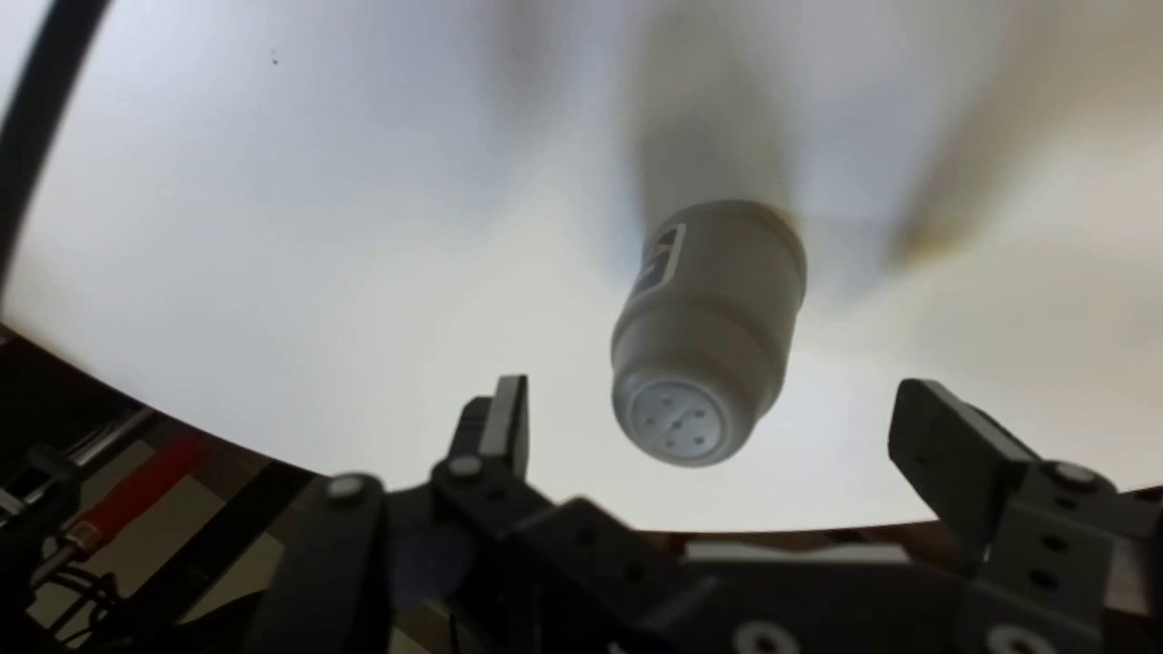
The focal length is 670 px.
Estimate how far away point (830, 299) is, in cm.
19.9
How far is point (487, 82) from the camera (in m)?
0.192
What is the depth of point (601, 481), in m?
0.270
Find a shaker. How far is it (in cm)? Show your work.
Position in the image: (718, 291)
Endpoints: (622, 311), (789, 351)
Size in the image = √((789 − 622)² + (351 − 311)²) = 172 px
Real size ≈ 3.9 cm
Depth = focal length × real size ÷ size in the image = 670 × 3.9 ÷ 172 = 15.2 cm
